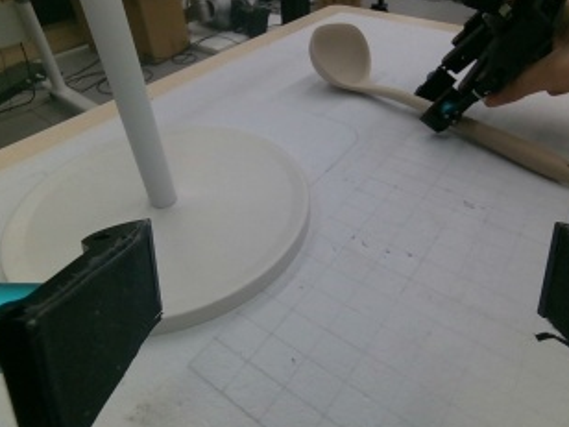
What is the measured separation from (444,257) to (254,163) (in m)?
0.162

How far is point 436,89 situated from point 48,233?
1.145ft

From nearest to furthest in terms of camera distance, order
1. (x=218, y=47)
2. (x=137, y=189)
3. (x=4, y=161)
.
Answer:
1. (x=137, y=189)
2. (x=4, y=161)
3. (x=218, y=47)

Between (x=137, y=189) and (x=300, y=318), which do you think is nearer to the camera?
(x=300, y=318)

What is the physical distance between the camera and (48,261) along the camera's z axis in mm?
252

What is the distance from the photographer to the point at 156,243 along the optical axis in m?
0.261

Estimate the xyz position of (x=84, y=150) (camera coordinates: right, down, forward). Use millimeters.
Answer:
(-180, -57, 371)

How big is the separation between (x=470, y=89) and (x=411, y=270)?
0.176 metres

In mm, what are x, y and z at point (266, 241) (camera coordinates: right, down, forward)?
(-11, 18, 259)

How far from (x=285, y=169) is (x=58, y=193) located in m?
0.169

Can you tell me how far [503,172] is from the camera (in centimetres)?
32.3

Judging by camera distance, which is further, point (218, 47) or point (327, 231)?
point (218, 47)

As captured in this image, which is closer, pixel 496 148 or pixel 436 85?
pixel 496 148

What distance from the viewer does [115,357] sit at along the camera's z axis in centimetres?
7.6

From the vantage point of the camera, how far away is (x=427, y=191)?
0.309m

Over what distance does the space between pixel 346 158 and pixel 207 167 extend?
4.64 inches

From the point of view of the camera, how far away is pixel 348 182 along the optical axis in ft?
1.056

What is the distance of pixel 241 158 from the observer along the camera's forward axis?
33.3 centimetres

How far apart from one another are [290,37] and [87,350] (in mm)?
594

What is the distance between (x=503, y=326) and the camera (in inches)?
8.52

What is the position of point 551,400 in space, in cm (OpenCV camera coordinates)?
(12.9, 9.0, 18.5)

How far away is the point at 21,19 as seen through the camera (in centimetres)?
167.6

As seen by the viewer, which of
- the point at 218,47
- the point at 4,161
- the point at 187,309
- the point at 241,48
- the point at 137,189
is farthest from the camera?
the point at 218,47
